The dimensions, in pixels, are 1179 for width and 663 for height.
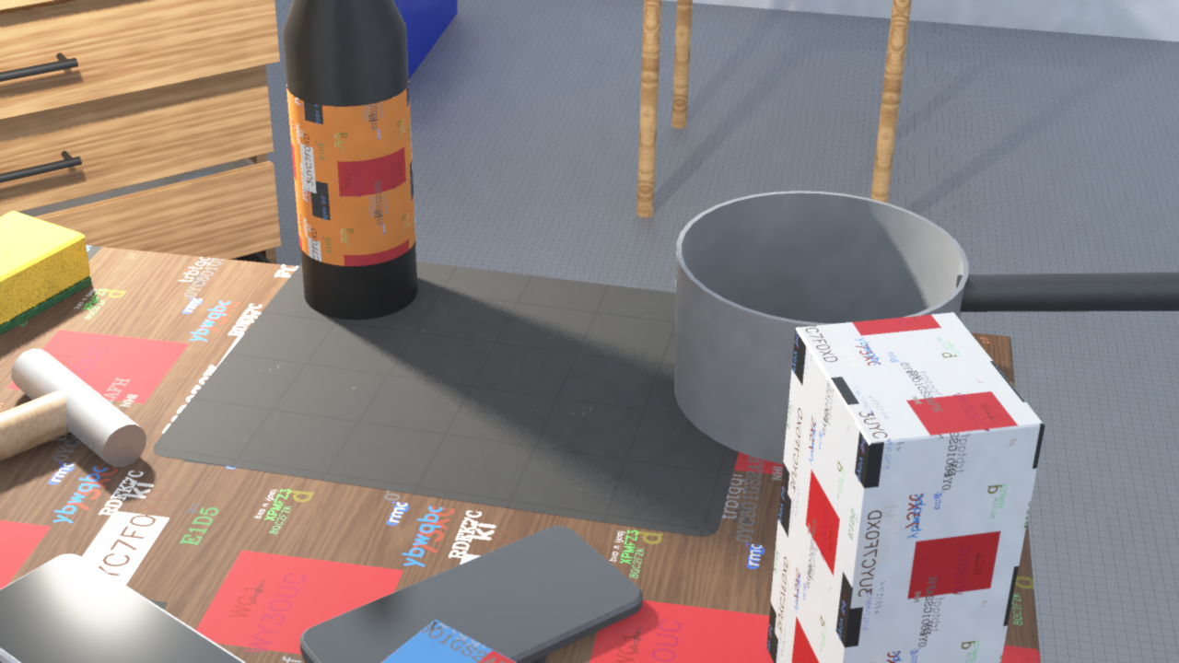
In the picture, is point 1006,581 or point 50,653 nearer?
point 1006,581

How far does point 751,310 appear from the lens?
90.2 centimetres

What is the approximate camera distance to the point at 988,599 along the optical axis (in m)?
0.693

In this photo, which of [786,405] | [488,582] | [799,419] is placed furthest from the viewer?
[786,405]

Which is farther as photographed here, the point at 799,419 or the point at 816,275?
the point at 816,275

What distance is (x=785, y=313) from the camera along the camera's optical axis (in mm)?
1073

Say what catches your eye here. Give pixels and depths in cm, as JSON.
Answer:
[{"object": "phone", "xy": [491, 603], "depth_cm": 82.0}, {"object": "hammer", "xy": [65, 413], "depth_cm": 94.2}]

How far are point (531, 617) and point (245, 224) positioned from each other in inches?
59.58

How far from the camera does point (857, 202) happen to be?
3.372 feet

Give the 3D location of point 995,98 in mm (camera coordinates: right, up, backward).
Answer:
(791, 455, -3202)

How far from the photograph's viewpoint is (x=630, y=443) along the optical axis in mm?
958

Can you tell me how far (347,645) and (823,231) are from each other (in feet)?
1.393

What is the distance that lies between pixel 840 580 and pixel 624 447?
0.282m

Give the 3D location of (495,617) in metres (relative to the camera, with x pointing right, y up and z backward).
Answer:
(-0.047, -0.141, -0.811)

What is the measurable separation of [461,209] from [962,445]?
2.143m

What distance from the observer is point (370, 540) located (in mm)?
875

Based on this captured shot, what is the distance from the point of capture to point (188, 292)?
1105 millimetres

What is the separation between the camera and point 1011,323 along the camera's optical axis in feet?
8.014
